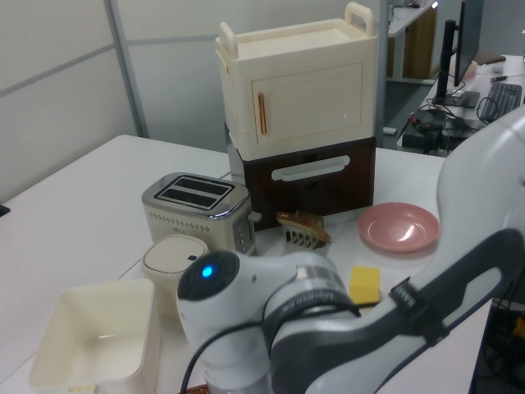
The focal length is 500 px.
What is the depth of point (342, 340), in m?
0.432
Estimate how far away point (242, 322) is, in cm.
49.0
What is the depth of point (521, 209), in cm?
44.2
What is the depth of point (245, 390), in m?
0.533
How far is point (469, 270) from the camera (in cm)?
42.5
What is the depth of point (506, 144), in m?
0.457
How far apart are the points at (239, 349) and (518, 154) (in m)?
0.320
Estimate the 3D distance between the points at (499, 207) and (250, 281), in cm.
23.7
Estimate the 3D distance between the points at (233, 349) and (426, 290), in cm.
19.7
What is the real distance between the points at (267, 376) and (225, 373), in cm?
4.9
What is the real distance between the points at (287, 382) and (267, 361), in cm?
10.7
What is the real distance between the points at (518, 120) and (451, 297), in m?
0.179
